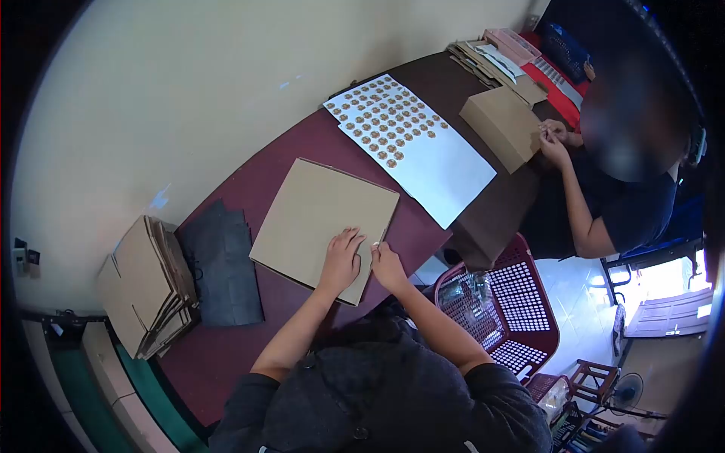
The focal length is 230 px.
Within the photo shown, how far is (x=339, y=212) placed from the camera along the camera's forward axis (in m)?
0.79

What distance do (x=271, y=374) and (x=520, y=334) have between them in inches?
40.56

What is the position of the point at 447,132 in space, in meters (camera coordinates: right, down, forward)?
(0.286, -0.344, 0.733)

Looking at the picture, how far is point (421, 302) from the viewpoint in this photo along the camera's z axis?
1.450 ft

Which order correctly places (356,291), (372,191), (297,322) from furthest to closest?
1. (372,191)
2. (356,291)
3. (297,322)

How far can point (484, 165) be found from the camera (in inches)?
27.78

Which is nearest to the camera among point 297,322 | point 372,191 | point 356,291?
point 297,322

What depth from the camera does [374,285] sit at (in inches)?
25.02

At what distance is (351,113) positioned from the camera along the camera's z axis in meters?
0.73

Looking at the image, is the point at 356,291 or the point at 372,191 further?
the point at 372,191

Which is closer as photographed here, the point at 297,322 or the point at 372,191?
the point at 297,322

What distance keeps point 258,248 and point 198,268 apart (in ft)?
0.86

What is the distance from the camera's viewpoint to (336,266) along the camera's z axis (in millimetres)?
504

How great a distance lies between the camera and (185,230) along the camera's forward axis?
0.65 m

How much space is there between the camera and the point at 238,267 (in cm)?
60.3

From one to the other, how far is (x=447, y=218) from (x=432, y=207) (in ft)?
0.17

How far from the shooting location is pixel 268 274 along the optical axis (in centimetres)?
64.3

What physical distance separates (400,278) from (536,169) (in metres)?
0.68

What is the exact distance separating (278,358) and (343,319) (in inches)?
11.19

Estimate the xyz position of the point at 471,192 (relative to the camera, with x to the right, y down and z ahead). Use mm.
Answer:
(333, -119, 678)

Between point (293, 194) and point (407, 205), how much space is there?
35.8cm

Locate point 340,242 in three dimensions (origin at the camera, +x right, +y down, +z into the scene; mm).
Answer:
(-60, 28, 536)
